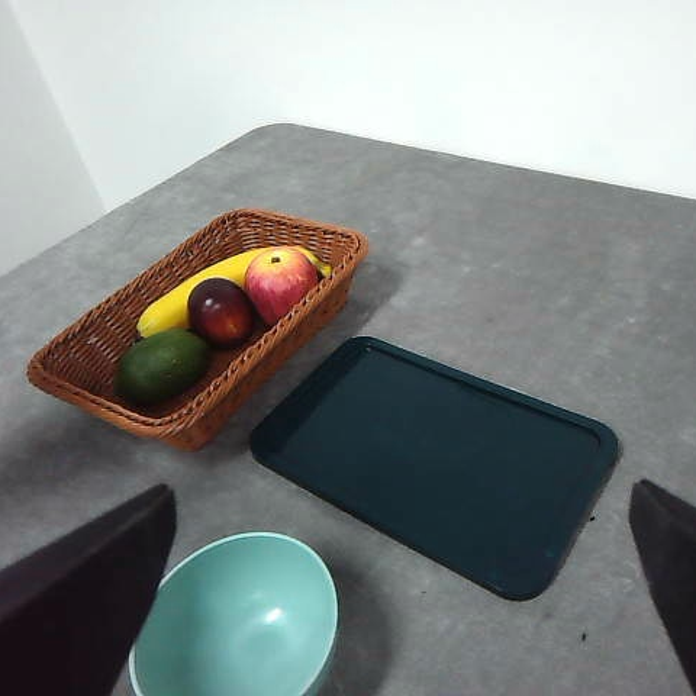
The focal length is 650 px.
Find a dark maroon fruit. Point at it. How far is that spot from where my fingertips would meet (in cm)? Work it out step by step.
Where the fingertips would meet: pixel (408, 502), depth ≈ 12.3 cm
Dark maroon fruit: pixel (219, 308), depth ≈ 59.4 cm
Ahead = object depth − fingertip depth = 59.4 − 12.3 = 47.1 cm
Right of the fingertips ≈ -16.8 cm
Down from the fingertips ≈ -6.4 cm
Straight-line distance = √(ahead² + right² + down²) = √(47.1² + (-16.8)² + (-6.4)²) = 50.4 cm
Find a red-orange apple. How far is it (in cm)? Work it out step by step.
Location: (277, 280)
Edges: (253, 301), (305, 253)
Apparent size = √((305 − 253)² + (301 − 253)²) = 71 px
True size ≈ 6.7 cm
Distance = focal length × true size ÷ apparent size = 650 × 6.7 ÷ 71 = 61.3 cm
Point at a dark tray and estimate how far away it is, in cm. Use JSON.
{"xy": [435, 457], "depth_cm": 50.9}
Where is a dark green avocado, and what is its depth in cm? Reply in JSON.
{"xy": [163, 367], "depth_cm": 56.6}
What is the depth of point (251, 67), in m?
0.999
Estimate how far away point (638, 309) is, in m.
0.618
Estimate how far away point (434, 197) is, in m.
0.815
